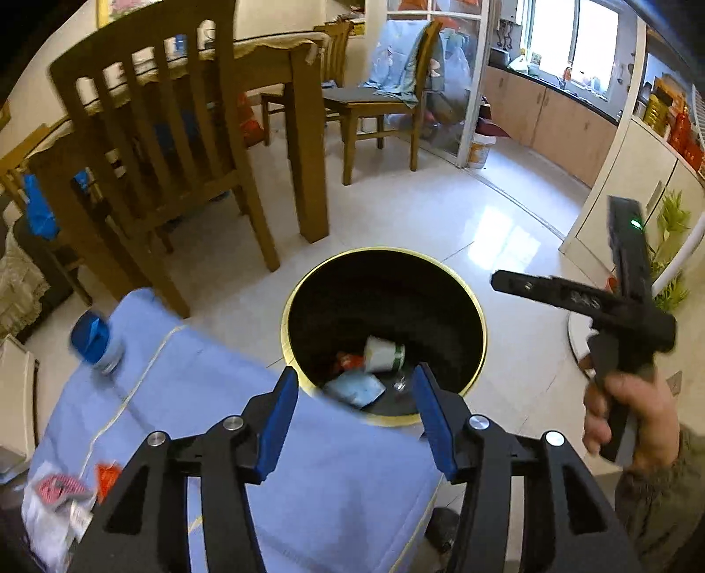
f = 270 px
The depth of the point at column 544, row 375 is 698 millimetres.
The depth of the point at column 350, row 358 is 495 millimetres.
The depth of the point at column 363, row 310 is 451 millimetres.
